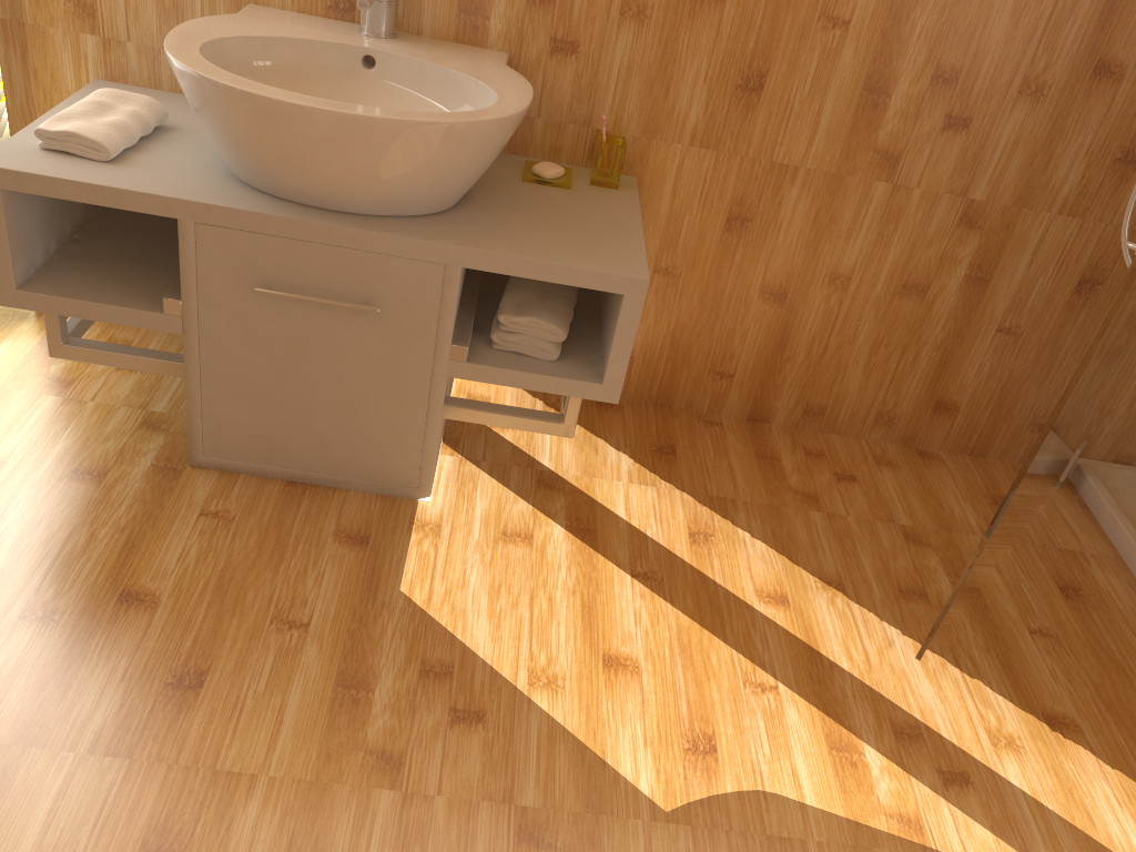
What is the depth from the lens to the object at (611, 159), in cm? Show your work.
Opposite edges: (612, 134), (603, 187)
Actual size parallel to the image plane ≈ 11.1 cm
Size in the image = √((612 - 603)² + (187 - 134)²) = 54 px
Focal length ≈ 980 px
Depth = focal length × actual size / size in the image = 980 × 11.1 / 54 = 201.4 cm
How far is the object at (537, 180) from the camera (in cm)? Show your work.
Opposite edges: (523, 170), (572, 178)
Actual size parallel to the image plane ≈ 10.2 cm
Size in the image = √((572 - 523)² + (178 - 170)²) = 50 px
Depth = focal length × actual size / size in the image = 980 × 10.2 / 50 = 199.9 cm
